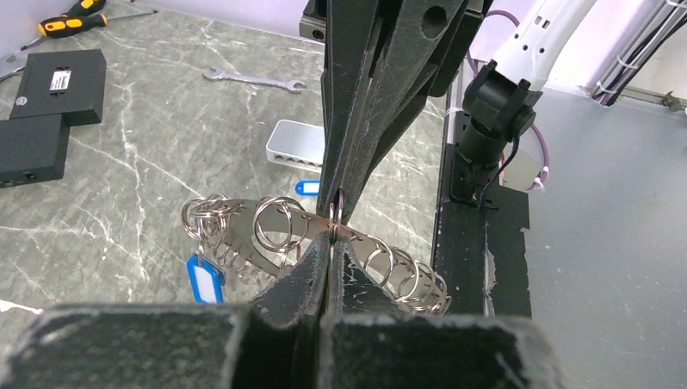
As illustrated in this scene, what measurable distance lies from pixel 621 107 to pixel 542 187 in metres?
0.33

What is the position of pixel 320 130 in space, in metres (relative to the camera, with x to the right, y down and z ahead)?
(-0.033, -0.093, 0.544)

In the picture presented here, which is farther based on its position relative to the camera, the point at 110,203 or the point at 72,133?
the point at 72,133

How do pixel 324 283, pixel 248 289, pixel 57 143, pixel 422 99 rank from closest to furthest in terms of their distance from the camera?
pixel 324 283, pixel 422 99, pixel 248 289, pixel 57 143

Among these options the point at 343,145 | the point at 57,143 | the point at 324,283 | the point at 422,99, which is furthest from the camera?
the point at 57,143

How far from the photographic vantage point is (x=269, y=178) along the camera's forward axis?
50.8cm

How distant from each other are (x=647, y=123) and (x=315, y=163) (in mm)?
638

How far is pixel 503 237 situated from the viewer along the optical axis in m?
0.48

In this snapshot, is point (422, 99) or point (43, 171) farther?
point (43, 171)

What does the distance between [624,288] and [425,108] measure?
38.8cm

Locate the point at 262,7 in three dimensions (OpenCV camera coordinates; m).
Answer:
(-0.167, -0.386, 0.769)

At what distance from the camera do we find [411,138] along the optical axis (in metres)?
0.59

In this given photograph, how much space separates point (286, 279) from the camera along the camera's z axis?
0.10 meters

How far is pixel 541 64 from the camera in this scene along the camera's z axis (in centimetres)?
41.9

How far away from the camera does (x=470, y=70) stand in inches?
28.67

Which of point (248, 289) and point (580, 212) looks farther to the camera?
point (580, 212)

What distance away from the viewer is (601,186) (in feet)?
1.83

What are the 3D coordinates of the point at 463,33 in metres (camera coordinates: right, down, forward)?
(0.049, -0.066, 0.151)

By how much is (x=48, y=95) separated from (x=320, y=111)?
39.0cm

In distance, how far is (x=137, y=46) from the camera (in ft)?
2.19

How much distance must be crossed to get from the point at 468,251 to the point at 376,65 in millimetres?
381

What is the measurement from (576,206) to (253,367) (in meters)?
0.60

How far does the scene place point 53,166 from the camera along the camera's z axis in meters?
0.46
